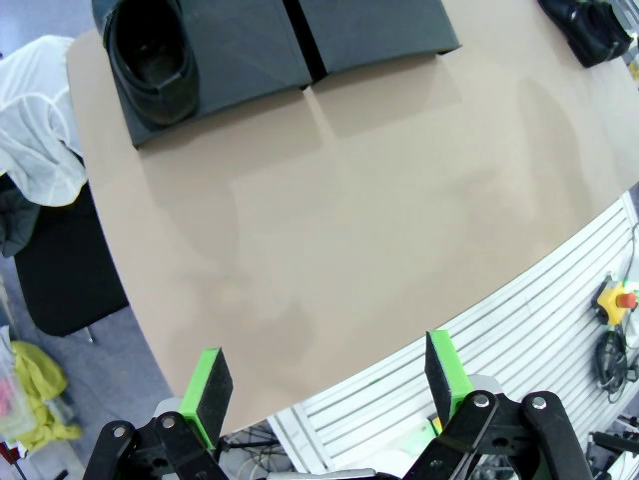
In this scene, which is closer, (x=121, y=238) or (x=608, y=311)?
(x=121, y=238)

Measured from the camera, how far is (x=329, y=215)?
1.444ft

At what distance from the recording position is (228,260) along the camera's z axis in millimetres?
413

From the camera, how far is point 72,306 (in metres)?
0.80

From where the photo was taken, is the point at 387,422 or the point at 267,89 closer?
the point at 267,89

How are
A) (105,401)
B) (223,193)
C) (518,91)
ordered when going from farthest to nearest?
(105,401) > (518,91) > (223,193)

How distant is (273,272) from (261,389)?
0.14 metres

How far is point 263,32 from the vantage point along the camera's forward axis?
361 mm

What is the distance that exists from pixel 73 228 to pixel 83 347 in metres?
0.61

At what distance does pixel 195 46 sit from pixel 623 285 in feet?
3.33

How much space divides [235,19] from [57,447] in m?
1.69

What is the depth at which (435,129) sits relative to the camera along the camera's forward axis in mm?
479

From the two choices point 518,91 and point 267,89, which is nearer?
point 267,89

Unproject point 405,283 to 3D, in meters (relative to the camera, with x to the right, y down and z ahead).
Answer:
(0.108, 0.047, 0.452)

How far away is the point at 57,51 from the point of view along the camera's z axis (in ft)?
1.71

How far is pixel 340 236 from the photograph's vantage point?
0.44m

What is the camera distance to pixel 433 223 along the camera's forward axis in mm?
466

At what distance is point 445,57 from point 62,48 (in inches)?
29.06

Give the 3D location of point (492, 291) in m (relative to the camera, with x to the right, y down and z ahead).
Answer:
(0.246, 0.065, 0.476)

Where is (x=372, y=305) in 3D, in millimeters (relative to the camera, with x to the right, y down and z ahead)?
(65, 73, 441)

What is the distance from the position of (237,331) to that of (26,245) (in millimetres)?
827

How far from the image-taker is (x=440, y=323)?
1.497 feet

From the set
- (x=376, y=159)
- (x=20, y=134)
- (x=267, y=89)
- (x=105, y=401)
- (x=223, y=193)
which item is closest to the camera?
(x=267, y=89)
